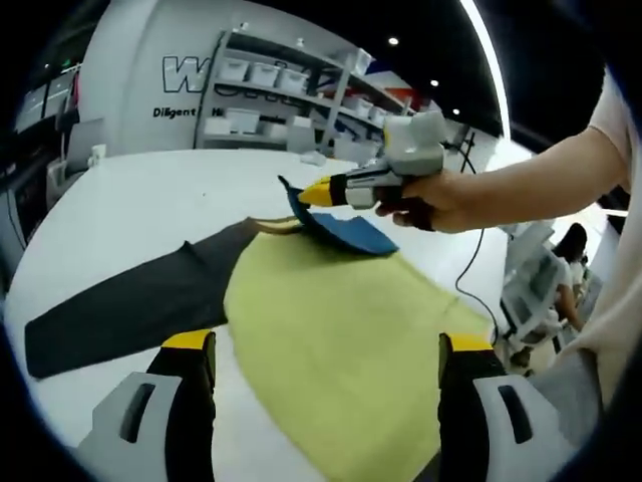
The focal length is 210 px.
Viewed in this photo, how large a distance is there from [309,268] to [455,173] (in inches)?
9.30

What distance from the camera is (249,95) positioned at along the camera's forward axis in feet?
6.86

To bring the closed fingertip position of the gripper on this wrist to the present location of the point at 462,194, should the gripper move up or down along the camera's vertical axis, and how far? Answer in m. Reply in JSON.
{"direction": "up", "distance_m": 0.101}

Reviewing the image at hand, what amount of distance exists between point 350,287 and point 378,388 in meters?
0.15

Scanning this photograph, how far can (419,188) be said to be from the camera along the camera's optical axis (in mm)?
218

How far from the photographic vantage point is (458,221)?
212 mm

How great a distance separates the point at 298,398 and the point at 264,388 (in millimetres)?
31

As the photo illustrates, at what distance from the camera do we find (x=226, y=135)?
172.8cm

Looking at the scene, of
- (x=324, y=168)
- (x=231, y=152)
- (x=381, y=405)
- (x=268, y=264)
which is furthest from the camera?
(x=324, y=168)

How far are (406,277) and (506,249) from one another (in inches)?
36.18

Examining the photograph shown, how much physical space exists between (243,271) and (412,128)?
0.876ft

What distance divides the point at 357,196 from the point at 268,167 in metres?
0.62

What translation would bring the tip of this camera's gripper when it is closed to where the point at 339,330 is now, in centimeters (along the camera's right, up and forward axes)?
(1.9, -5.3, 10.3)

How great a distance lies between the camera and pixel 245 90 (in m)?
2.02

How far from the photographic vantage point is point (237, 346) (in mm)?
174

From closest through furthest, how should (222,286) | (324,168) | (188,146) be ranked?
(222,286) < (324,168) < (188,146)

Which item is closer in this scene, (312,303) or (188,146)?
(312,303)

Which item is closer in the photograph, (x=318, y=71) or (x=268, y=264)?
(x=268, y=264)

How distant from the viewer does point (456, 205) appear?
0.667 ft

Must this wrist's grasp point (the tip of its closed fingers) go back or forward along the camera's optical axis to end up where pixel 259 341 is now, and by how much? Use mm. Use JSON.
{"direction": "forward", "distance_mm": 63}

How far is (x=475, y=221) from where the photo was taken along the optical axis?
201mm

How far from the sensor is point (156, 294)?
0.18 metres

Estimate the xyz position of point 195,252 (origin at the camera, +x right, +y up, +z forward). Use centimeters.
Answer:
(-18.3, -1.7, 25.9)

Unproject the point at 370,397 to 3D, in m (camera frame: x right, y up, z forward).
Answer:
(0.044, -0.151, 0.161)

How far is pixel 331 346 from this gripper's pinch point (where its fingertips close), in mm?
103

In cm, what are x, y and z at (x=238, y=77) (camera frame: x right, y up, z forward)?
(-84.1, 156.7, 148.6)

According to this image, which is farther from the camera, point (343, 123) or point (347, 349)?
point (343, 123)
